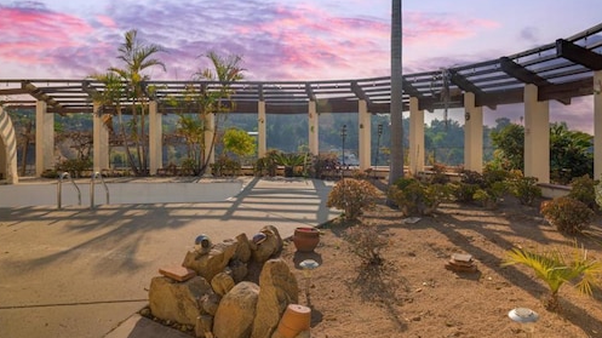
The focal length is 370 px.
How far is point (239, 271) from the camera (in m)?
4.99
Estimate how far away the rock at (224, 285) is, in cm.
407.0
